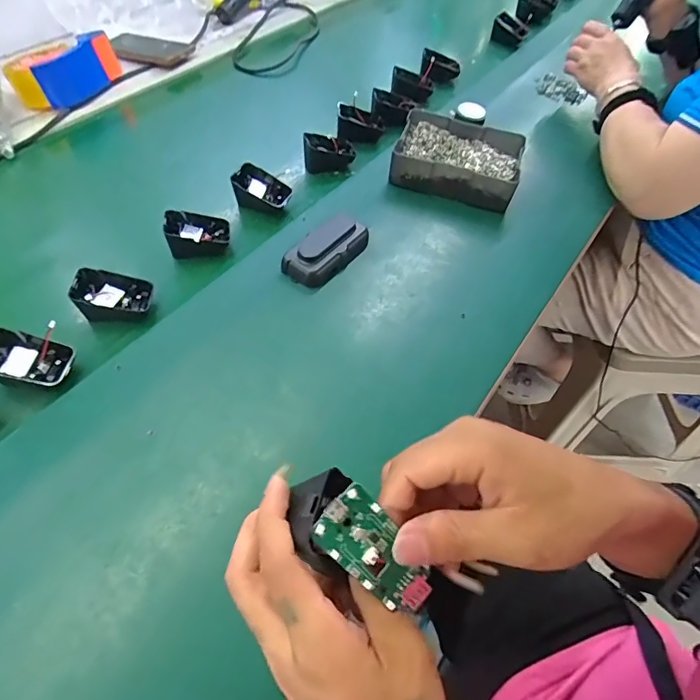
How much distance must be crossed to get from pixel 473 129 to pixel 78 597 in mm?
657

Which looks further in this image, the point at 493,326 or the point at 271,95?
the point at 271,95

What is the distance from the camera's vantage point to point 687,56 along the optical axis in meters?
0.731

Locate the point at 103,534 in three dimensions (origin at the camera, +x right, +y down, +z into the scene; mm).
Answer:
(-181, 136, 337)

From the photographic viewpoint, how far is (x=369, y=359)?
45.4cm

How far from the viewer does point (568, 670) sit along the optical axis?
15.92 inches

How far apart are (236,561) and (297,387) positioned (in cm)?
21.2

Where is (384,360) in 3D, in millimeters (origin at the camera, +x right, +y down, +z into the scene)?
(34, 10, 457)

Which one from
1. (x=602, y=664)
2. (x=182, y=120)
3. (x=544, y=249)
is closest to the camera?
(x=602, y=664)

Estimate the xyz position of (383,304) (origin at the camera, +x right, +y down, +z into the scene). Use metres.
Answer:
(0.035, -0.048, 0.488)

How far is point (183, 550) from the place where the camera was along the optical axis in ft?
1.098

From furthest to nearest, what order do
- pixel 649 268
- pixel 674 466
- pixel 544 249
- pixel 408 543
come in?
pixel 674 466 → pixel 649 268 → pixel 544 249 → pixel 408 543

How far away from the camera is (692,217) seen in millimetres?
621

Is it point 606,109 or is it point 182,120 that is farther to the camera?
point 182,120

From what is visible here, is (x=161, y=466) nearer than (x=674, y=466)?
Yes

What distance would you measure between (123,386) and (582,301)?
0.657m

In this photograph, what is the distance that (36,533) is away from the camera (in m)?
0.337

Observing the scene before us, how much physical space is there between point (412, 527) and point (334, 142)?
0.542m

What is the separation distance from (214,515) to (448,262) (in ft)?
1.185

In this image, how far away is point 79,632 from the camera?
0.300 metres

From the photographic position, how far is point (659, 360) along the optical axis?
77.1 centimetres

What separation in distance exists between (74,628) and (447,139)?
65.1cm

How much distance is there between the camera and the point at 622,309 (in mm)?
714
